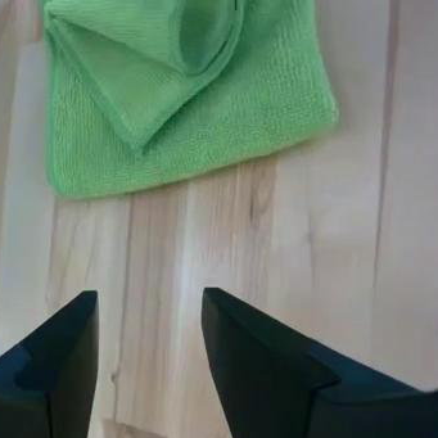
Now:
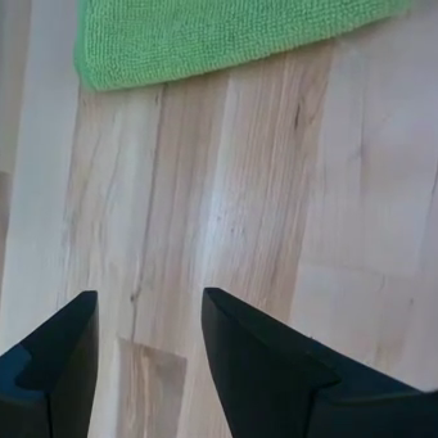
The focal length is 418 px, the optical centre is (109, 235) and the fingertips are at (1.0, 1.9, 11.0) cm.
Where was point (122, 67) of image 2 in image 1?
[90, 182]
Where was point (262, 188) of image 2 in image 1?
[226, 273]
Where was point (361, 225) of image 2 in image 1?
[316, 303]
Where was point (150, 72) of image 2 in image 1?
[116, 186]
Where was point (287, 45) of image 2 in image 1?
[236, 160]
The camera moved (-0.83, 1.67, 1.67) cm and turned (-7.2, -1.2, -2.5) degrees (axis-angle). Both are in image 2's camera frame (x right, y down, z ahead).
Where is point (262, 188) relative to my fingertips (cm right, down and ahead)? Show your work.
Same point in image 1: (226, 273)
Lens distortion: small
Without the rotation = (226, 273) rotated by (7.2, 1.2, 2.5) degrees = (234, 226)
Shift in y = 226 − 188 = 38 px
Pixels from centre = 226 − 235 = -9 px
Depth = (focal length × move down − pixels from centre × move ahead) / shift = (418 × 1.67 − (-9) × 1.67) / 38 = (698.06 − (-15.03)) / 38 = 713.09 / 38 = 18.8 cm
Right of the camera = (x − centre x) × depth / focal length = (262 − 109) × 18.8 / 418 = 6.9 cm
Down from the camera = (y − centre y) × depth / focal length = (188 − 235) × 18.8 / 418 = -2.1 cm
Offset = (right, down, depth) − fingertips = (6.9, -2.1, 18.8) − (1.0, 1.9, 11.0) = (5.9, -4.0, 7.8) cm
Between the fingers? no
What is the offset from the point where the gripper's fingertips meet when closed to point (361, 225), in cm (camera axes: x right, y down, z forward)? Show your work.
Same point in image 1: (316, 303)
Lens distortion: small
Without the rotation = (316, 303) rotated by (7.2, 1.2, 2.5) degrees = (322, 259)
Shift in x = 322 − 361 = -39 px
Pixels from centre = 322 − 109 = 213 px
Depth = (focal length × move right − pixels from centre × move ahead) / shift = (418 × (-0.83) − 213 × 1.67) / (-39) = (-346.94 − 355.71) / (-39) = -702.65 / (-39) = 18.0 cm
Right of the camera ≈ 11.0 cm
Down from the camera ≈ -0.4 cm
Offset = (right, down, depth) − fingertips = (11.0, -0.4, 18.0) − (1.0, 1.9, 11.0) = (10.0, -2.3, 7.0) cm
Between the fingers? no
